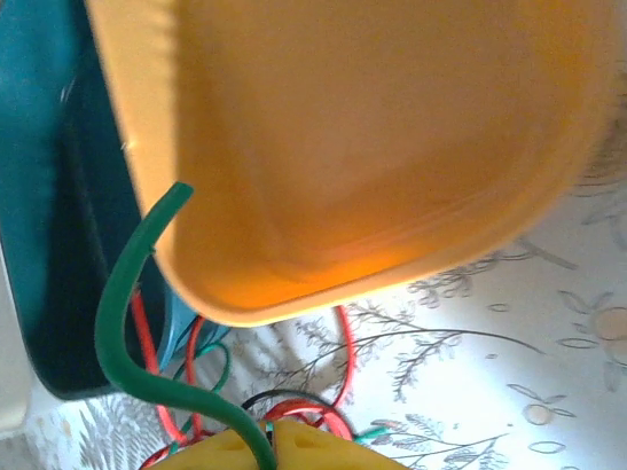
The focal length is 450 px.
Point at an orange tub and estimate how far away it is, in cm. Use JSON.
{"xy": [363, 143], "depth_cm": 19.6}
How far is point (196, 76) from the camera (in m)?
0.215
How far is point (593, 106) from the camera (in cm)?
14.5
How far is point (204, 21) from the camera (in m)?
0.230
